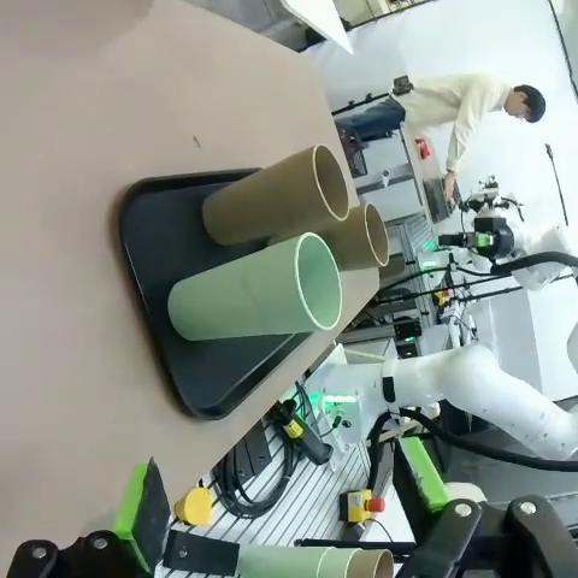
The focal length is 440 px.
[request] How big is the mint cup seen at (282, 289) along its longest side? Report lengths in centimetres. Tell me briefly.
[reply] Around 17.0 cm, longest side.
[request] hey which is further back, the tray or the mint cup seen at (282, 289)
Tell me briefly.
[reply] My answer is the tray.
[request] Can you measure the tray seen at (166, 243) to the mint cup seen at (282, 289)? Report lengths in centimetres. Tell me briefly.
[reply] Roughly 16.4 cm in a straight line.
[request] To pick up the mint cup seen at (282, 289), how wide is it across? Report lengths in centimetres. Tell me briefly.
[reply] That'd be about 7.1 cm.
